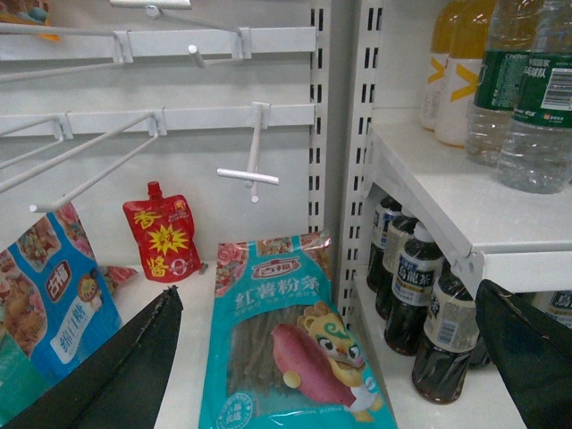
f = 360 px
> Along the gripper's pointing direction, how far is the fingertip plane from the teal snack packet at 286,349 in centimetres?
20.8cm
> Gripper needs to face the teal snack packet at 286,349. What's the shift across and up/down in centimetres?
left 1.7cm, then down 26.7cm
